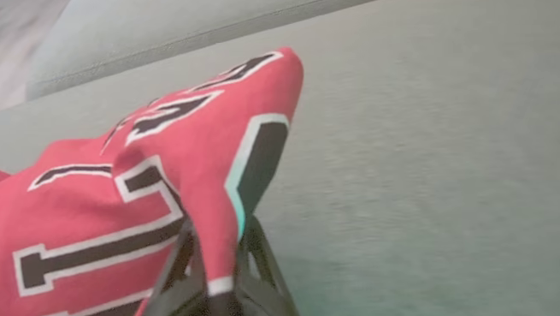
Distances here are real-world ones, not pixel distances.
Let me check the distance from the point at x=502, y=80 to the point at x=173, y=5.
approximately 18.0 inches
What's nearer the camera in this picture, the point at x=173, y=5 or the point at x=383, y=62?
the point at x=383, y=62
The point at x=502, y=80 further away than the point at x=432, y=0? Reply YES or NO.
NO
Pick the nearer of the point at x=546, y=249 and the point at x=324, y=132.
the point at x=546, y=249
Need depth of the point at x=62, y=304 from the camera.
approximately 4.0 inches
Tell me how far it is between the point at x=383, y=62 and the point at x=432, y=0.
approximately 4.8 inches
